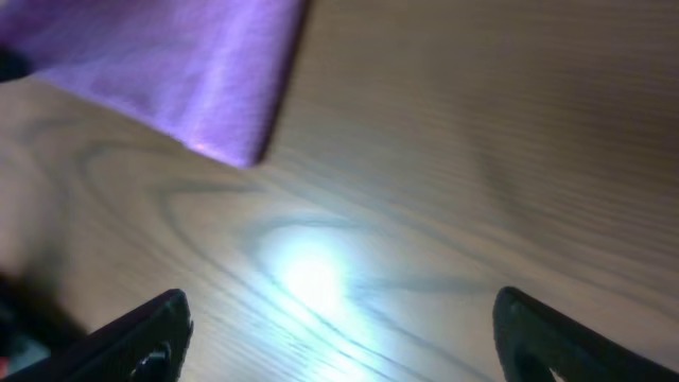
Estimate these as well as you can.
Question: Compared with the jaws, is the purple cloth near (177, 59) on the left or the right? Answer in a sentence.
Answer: To reach the purple cloth near (177, 59), the hand has to go left.

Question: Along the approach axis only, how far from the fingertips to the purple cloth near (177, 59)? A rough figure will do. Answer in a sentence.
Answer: The fingertips would draw level with the purple cloth near (177, 59) after a forward move of 24 centimeters.

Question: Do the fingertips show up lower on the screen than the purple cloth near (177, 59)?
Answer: Yes.

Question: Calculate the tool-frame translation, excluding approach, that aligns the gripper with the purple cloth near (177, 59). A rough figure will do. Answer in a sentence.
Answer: The alignment correction needed for the purple cloth near (177, 59) in the gripper's frame is 14 centimeters to the left and 5 centimeters up.

